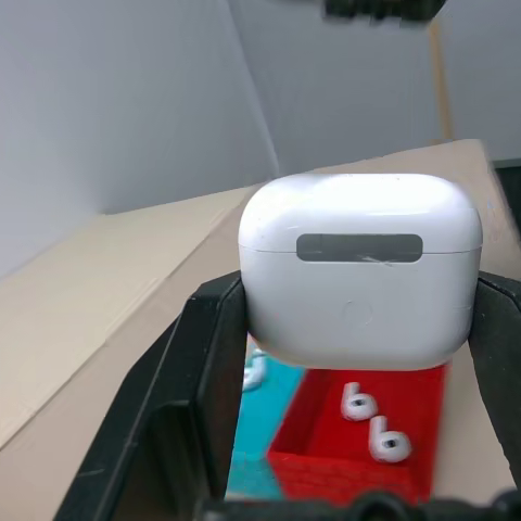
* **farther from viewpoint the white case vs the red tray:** red tray
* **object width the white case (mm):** 48
